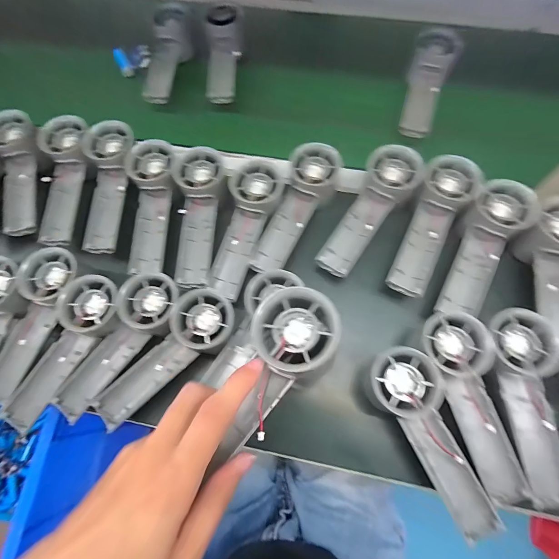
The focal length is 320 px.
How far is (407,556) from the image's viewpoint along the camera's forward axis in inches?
39.87

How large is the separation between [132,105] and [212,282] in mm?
889

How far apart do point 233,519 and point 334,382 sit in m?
0.229

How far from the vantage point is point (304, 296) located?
0.217m

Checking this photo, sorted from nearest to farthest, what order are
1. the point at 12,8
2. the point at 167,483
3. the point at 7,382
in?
the point at 167,483
the point at 7,382
the point at 12,8

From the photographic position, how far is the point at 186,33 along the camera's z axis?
465mm

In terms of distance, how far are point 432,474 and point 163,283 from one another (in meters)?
0.299

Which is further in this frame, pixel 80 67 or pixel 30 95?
pixel 80 67

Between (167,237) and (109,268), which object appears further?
(109,268)

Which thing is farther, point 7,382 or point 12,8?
point 12,8

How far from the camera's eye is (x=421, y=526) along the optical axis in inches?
40.63

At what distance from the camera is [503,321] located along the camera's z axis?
0.290m

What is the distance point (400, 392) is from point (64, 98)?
0.955 meters

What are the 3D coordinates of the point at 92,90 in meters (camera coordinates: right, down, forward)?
(-0.496, -0.504, 0.846)

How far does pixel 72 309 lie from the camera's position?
1.024 ft

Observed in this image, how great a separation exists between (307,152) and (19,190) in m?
0.343

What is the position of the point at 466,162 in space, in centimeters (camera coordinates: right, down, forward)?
(19.9, -12.5, 33.9)

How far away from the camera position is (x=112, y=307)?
1.007 ft

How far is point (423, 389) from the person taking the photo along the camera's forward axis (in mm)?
277

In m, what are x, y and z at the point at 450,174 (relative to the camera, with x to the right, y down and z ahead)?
(0.187, -0.115, 0.347)

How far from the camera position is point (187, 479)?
0.167m

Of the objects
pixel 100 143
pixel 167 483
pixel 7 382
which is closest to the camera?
pixel 167 483

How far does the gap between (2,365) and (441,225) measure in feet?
1.551
